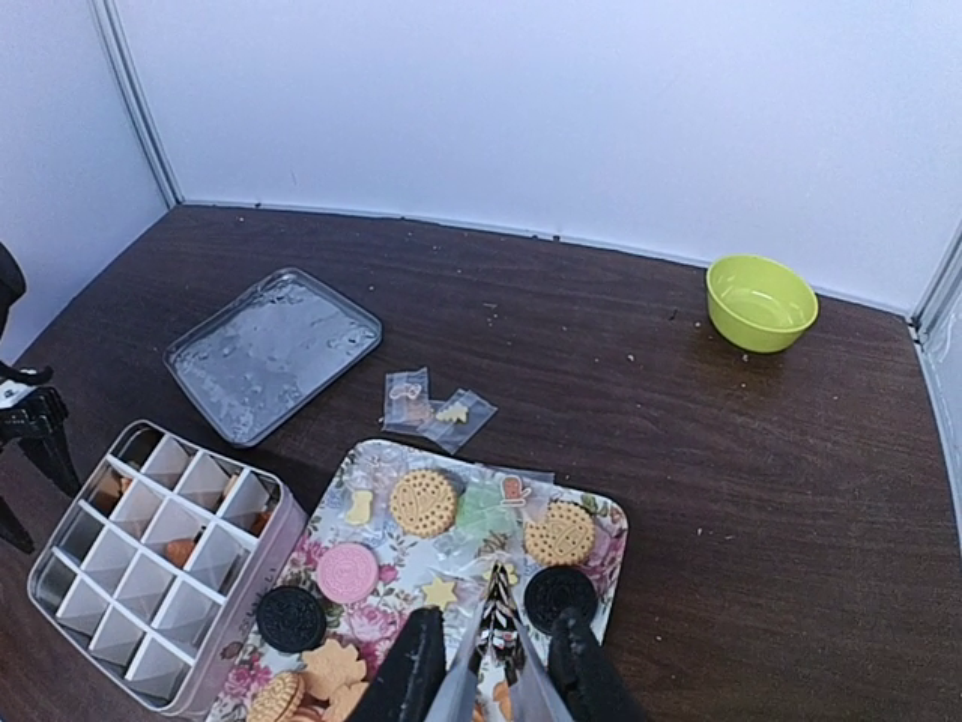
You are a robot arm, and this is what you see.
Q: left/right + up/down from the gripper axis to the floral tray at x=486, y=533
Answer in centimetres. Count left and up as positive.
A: +0.3, -15.2
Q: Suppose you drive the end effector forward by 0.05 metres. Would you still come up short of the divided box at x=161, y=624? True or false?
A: true
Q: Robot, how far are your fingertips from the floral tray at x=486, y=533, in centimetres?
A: 24.3
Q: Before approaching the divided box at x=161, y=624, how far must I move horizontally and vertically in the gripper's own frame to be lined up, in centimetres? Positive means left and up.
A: +21.0, -16.8
